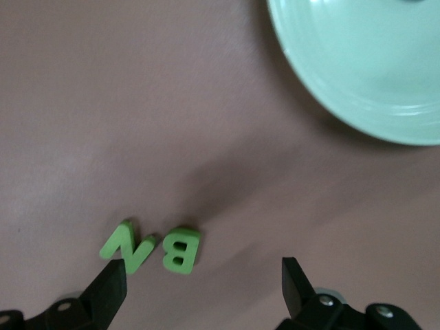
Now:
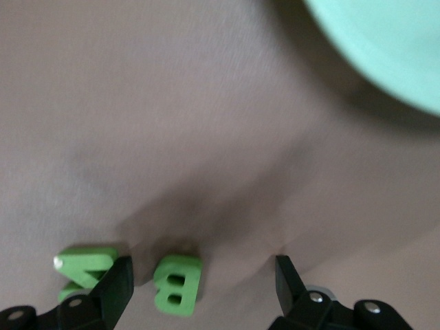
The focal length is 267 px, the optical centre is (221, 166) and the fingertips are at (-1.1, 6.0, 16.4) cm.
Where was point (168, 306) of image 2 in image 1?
[173, 266]
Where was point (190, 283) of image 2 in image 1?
[190, 249]
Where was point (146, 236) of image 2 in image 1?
[160, 212]
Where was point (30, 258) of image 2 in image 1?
[70, 225]
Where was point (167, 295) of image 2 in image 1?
[172, 257]
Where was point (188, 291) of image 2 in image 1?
[189, 255]
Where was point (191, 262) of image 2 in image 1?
[192, 234]
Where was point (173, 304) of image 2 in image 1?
[177, 264]
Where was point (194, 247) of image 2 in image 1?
[195, 222]
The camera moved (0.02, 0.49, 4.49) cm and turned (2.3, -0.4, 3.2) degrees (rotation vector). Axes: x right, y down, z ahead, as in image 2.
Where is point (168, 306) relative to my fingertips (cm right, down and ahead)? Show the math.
In image 1: (173, 266)
Lens distortion: small
With the camera's turn undone = (173, 266) rotated by (-2.3, 0.4, -3.2) degrees = (180, 281)
Shift in y = 281 - 306 = -25 px
Pixels from centre = 281 - 166 = 115 px
Depth = (focal length * move down - pixels from centre * move ahead) / shift = (267 * 0.49 - 115 * 4.49) / (-25) = (130.83 - 516.35) / (-25) = -385.52 / (-25) = 15.4 cm
Right of the camera = (x - centre x) * depth / focal length = (168 - 221) * 15.4 / 267 = -3.1 cm
Down from the camera = (y - centre y) * depth / focal length = (306 - 166) * 15.4 / 267 = 8.1 cm
Offset = (right, down, depth) - fingertips = (-3.1, 8.1, 15.4) - (-1.1, 6.0, 16.4) = (-2.0, 2.1, -1.0) cm
If I closed now, would that point be between the fingertips? no
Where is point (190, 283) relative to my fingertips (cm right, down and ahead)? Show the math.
In image 1: (190, 249)
Lens distortion: small
With the camera's turn undone = (190, 249) rotated by (-2.3, 0.4, -3.2) degrees = (197, 262)
Shift in y = 262 - 283 = -21 px
Pixels from centre = 262 - 166 = 96 px
Depth = (focal length * move down - pixels from centre * move ahead) / shift = (267 * 0.49 - 96 * 4.49) / (-21) = (130.83 - 431.04) / (-21) = -300.21 / (-21) = 14.3 cm
Right of the camera = (x - centre x) * depth / focal length = (190 - 221) * 14.3 / 267 = -1.7 cm
Down from the camera = (y - centre y) * depth / focal length = (283 - 166) * 14.3 / 267 = 6.3 cm
Offset = (right, down, depth) - fingertips = (-1.7, 6.3, 14.3) - (-1.1, 6.0, 16.4) = (-0.6, 0.3, -2.1) cm
If I closed now, would that point be between the fingertips? yes
